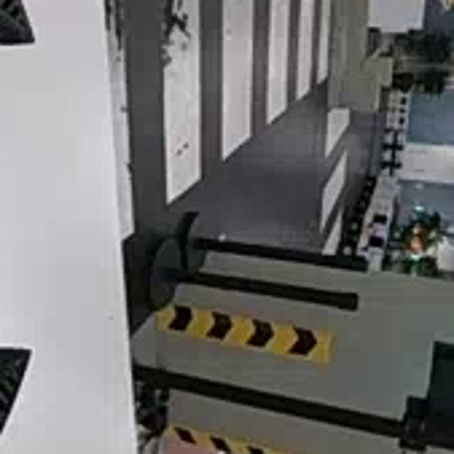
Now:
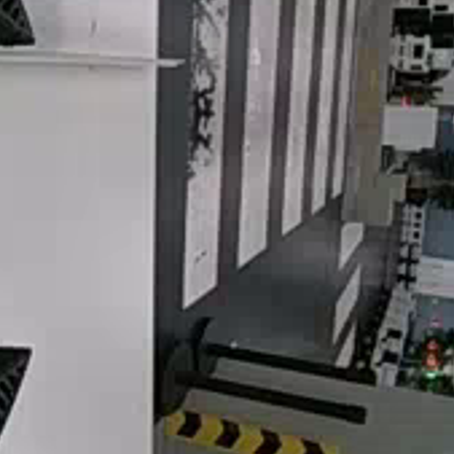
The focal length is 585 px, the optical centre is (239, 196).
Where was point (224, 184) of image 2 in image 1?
[203, 70]
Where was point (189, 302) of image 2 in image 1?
[172, 197]
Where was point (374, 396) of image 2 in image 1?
[364, 282]
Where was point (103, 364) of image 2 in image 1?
[55, 275]
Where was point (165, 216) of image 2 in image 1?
[141, 106]
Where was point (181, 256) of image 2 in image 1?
[161, 149]
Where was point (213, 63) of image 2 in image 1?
out of view
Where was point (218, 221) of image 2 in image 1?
[199, 111]
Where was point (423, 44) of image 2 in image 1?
out of view
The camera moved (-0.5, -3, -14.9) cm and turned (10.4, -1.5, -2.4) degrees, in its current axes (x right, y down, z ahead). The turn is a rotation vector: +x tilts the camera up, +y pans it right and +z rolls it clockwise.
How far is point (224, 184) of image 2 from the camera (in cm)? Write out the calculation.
Match in image 1: (203, 70)
Lens distortion: small
Without the rotation = (203, 70) rotated by (-10.4, 1.5, 2.4) degrees = (222, 177)
Shift in y = 177 − 184 = -7 px, too small to triangulate
Estimated depth ≈ 309.1 cm
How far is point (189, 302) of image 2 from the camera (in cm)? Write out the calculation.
Match in image 1: (172, 197)
Lens distortion: small
Without the rotation = (172, 197) rotated by (-10.4, 1.5, 2.4) degrees = (184, 302)
Shift in x = 184 − 189 = -5 px, too small to triangulate
Estimated depth ≈ 281.7 cm
